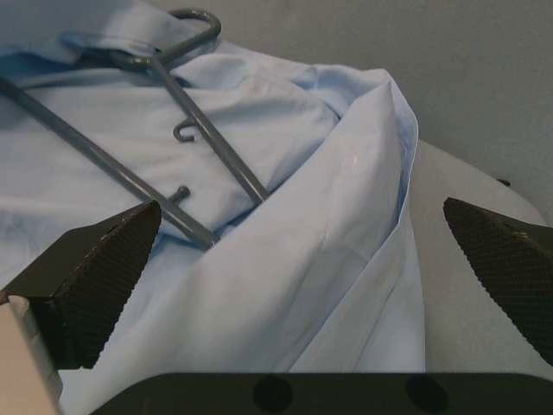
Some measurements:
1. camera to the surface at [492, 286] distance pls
The camera sees the surface at [492, 286] at a depth of 4.3in.
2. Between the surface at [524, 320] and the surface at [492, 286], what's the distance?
A string stretched from the surface at [524, 320] to the surface at [492, 286] would measure 0.6in.
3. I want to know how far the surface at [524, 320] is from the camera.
In camera coordinates, the surface at [524, 320] has a depth of 3.8in.
